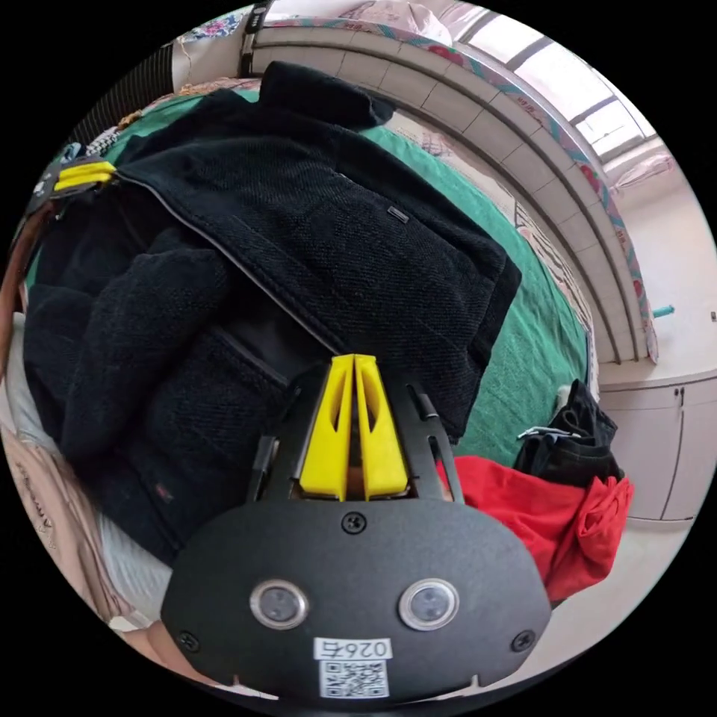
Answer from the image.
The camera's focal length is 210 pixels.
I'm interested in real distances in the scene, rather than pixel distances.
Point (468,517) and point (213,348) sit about 23 centimeters from each other.
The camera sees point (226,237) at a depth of 18 centimeters.
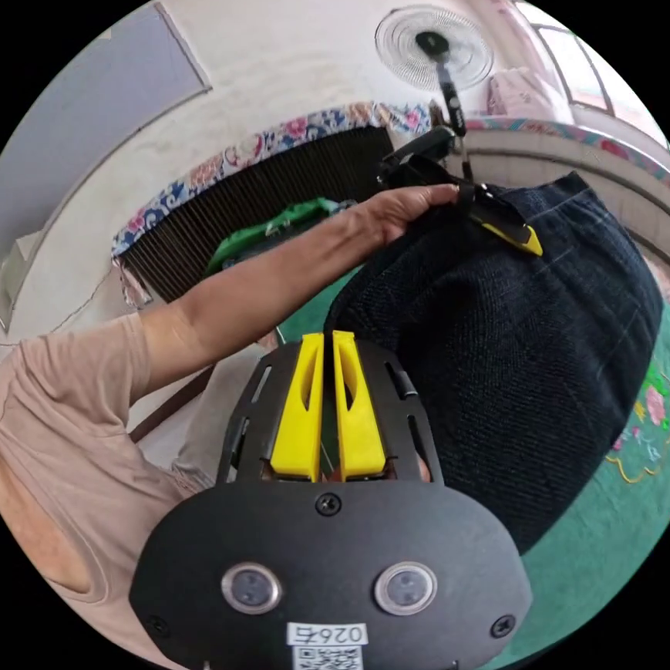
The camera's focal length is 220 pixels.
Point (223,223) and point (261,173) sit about 31 centimeters from each other.
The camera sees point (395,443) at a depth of 6 centimeters.
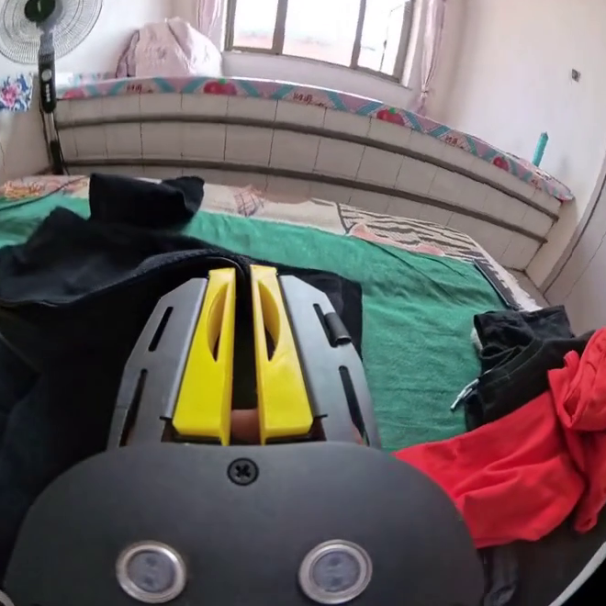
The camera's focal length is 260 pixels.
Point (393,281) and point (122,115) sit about 162 centimeters from each other.
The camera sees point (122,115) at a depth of 97 centimeters.
